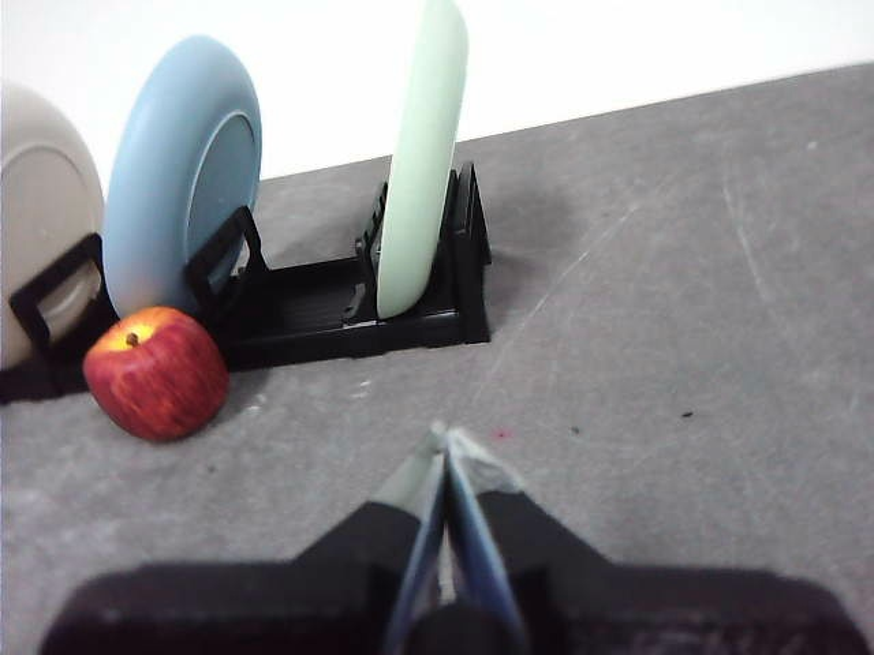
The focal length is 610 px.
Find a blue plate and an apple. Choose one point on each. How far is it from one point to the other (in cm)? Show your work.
Blue plate: at (186, 167), depth ≈ 34.0 cm
Apple: at (156, 371), depth ≈ 32.9 cm
Gap in the image plane ≈ 11.3 cm
Depth gap = 34.0 - 32.9 = 1.1 cm
Distance = √(gap in the image plane² + depth gap²) = √(11.3² + 1.1²) = 11.4 cm
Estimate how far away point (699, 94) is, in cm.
69.7
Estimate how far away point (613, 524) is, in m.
0.254
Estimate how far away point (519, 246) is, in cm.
47.9
